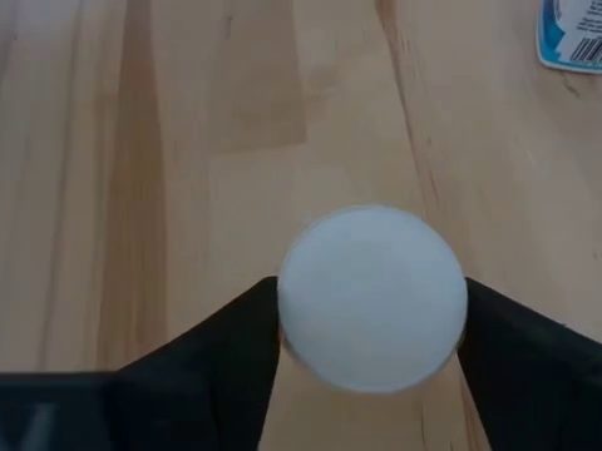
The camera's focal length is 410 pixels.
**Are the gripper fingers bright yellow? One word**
No

**How much is the distance from the spot at (x=21, y=152) to the round white cap @ (x=371, y=298)?**
19.8 cm

**Next: the spot at (x=245, y=322) or the spot at (x=393, y=28), which is closer to the camera?**
The spot at (x=245, y=322)

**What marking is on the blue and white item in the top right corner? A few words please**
black barcode lines

**Estimate the camera's range to the spot at (x=419, y=422).**
14.1 cm

**What's the camera's distance to the round white cap @ (x=371, y=298)?**
9.1 cm

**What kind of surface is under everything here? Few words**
light wooden tabletop

